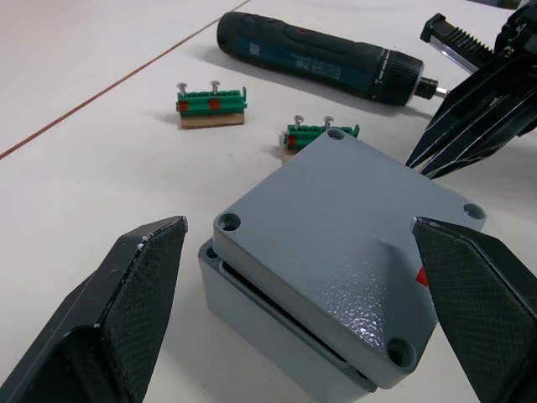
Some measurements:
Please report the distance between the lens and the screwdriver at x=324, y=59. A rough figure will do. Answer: 260mm
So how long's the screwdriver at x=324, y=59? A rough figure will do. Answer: 170mm
